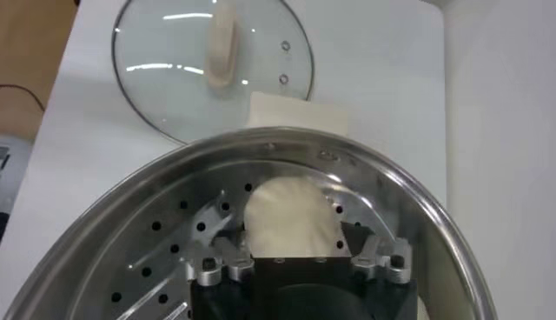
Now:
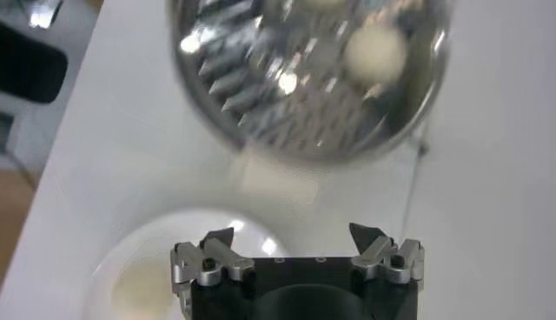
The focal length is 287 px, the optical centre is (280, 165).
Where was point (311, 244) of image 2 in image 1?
out of view
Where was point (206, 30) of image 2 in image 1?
out of view
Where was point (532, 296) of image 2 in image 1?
out of view
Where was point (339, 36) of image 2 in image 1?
hidden
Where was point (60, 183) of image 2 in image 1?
out of view
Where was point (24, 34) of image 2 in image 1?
out of view
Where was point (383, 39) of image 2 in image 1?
hidden
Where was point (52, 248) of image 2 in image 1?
out of view
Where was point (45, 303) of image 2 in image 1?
out of view
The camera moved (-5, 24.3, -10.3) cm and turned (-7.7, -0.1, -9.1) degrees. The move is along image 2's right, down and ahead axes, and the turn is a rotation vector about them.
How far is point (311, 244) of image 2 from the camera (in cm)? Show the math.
Same point in image 1: out of view, so can't triangulate
Estimated depth ≈ 49.7 cm
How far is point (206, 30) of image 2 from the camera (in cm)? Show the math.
Same point in image 1: out of view, so can't triangulate
Estimated depth ≈ 31.2 cm
